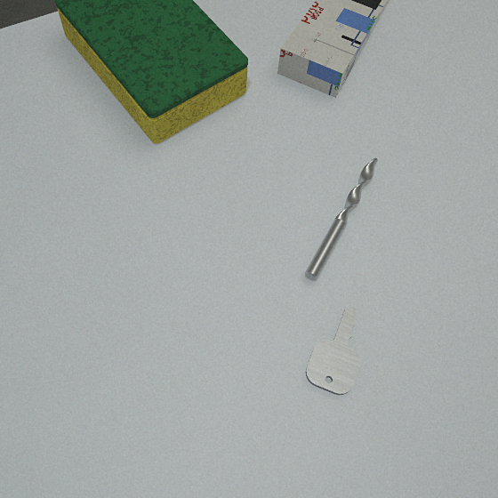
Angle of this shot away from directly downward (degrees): 25
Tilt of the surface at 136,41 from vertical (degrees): 90
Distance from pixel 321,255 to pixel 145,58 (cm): 16
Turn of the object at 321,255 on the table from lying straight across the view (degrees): 61
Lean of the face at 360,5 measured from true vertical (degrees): 81
